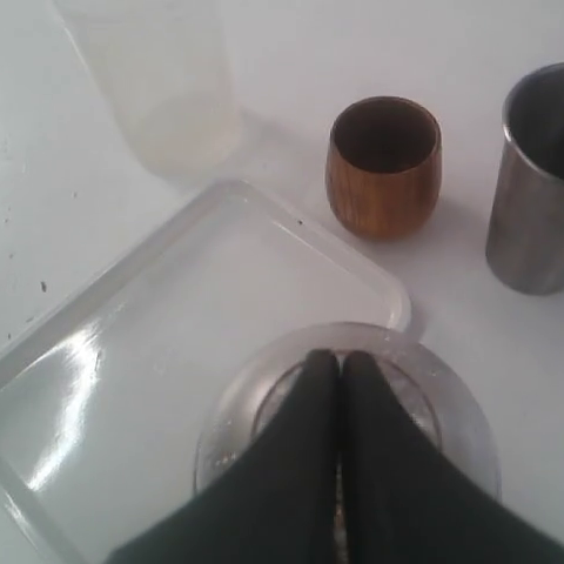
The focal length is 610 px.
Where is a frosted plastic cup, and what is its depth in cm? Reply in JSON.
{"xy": [159, 88], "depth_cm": 38.6}
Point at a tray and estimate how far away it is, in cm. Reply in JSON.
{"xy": [170, 341], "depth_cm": 36.7}
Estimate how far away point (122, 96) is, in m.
0.392
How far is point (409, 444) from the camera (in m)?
0.089
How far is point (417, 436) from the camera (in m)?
0.093
